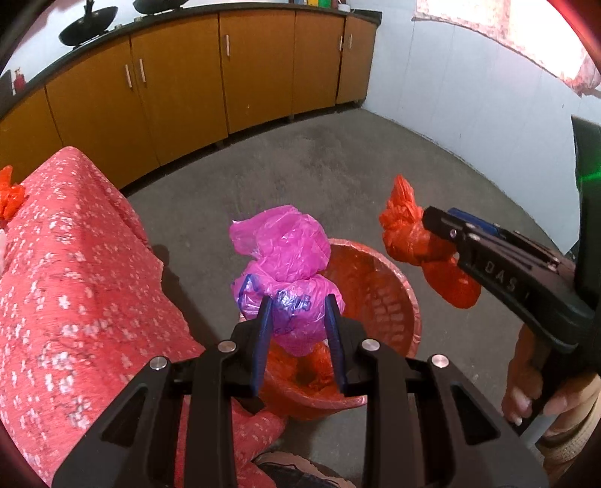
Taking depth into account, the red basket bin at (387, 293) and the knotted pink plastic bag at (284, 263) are 317 mm apart.
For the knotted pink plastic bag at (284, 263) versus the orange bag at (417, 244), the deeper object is the orange bag.
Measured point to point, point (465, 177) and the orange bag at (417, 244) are 1353 mm apart.
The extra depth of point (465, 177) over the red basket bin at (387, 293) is 701 mm.
